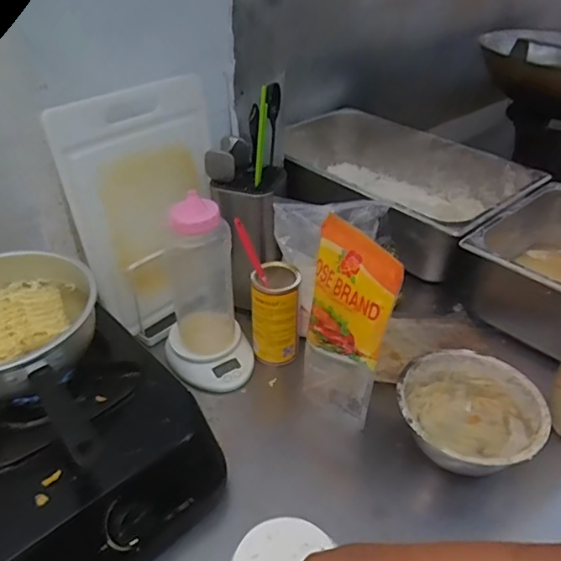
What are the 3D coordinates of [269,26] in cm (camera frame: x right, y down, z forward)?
(-1.8, -41.2, 82.0)

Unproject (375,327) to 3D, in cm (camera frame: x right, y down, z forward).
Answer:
(10.7, 5.3, 56.9)

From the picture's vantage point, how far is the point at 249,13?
776 mm

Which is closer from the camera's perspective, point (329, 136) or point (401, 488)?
point (401, 488)

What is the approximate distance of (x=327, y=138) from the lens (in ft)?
4.000

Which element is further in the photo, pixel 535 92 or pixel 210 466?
pixel 535 92

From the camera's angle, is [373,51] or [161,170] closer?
[161,170]

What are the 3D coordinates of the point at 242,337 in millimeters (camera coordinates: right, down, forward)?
(-59, 87, 777)

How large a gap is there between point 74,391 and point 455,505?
0.471 meters

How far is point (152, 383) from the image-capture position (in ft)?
1.885

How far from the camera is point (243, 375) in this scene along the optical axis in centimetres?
72.5

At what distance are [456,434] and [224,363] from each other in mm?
329

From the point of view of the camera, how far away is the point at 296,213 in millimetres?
718

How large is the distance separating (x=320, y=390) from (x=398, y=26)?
0.947m

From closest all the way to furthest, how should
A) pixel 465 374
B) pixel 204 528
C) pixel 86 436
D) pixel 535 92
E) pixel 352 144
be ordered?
pixel 86 436
pixel 204 528
pixel 465 374
pixel 535 92
pixel 352 144

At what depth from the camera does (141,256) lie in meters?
0.734

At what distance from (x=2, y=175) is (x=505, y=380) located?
30.35 inches

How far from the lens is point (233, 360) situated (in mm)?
739

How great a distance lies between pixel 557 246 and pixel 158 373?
76.6 cm

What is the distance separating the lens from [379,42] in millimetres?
1276

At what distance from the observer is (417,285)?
901 millimetres

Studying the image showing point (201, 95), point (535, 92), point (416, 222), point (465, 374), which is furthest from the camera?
point (535, 92)

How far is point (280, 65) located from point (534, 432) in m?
0.680
